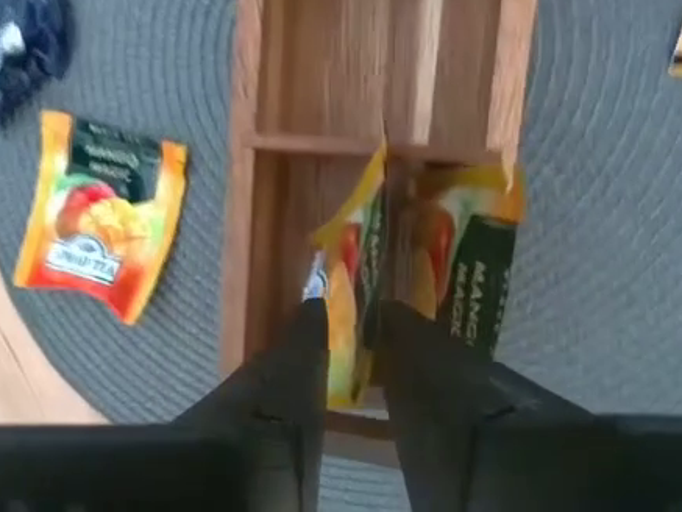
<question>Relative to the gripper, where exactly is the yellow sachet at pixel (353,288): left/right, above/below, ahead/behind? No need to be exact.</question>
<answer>1 mm left, 8 mm up and 0 mm forward to get there.</answer>
